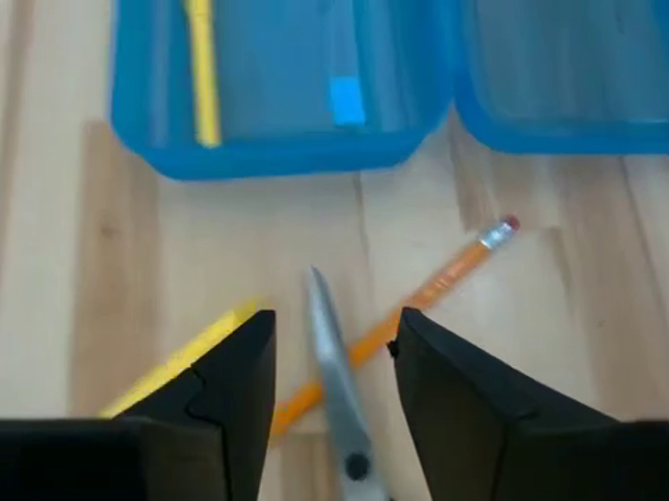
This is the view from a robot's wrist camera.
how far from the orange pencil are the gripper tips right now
122 mm

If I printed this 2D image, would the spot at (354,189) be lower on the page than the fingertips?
no

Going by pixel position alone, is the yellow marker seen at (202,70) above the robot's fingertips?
yes

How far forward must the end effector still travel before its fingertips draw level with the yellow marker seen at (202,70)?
135 mm

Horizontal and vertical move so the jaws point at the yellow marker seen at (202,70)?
54 mm to the left; 62 mm up

